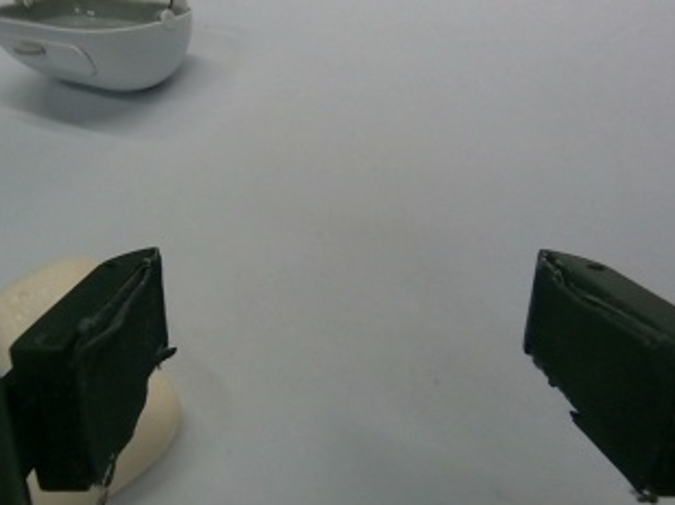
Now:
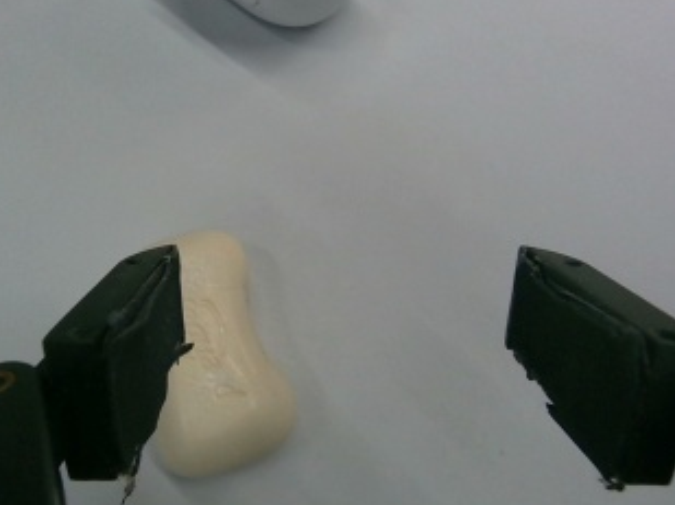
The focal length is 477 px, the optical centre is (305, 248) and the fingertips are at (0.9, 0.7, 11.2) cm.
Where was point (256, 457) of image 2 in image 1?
[154, 463]
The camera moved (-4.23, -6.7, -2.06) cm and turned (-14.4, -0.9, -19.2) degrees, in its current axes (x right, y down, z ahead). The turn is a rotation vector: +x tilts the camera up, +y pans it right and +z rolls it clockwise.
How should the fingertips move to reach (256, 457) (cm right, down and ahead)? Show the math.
Same point in image 1: (154, 463)
Lens distortion: small
With the camera's turn undone = (154, 463) rotated by (14.4, 0.9, 19.2) degrees = (132, 278)
Shift in y = 278 - 457 = -179 px
Pixels from centre = 278 - 248 = 30 px
Depth = (focal length * move down - pixels from centre * move ahead) / shift = (477 * (-6.7) - 30 * (-2.06)) / (-179) = (-3195.9 - (-61.8)) / (-179) = -3134.1 / (-179) = 17.5 cm
Right of the camera = (x - centre x) * depth / focal length = (256 - 305) * 17.5 / 477 = -1.8 cm
Down from the camera = (y - centre y) * depth / focal length = (457 - 248) * 17.5 / 477 = 7.7 cm
Offset = (right, down, depth) - fingertips = (-1.8, 7.7, 17.5) - (0.9, 0.7, 11.2) = (-2.7, 7.0, 6.3) cm
Between the fingers? no
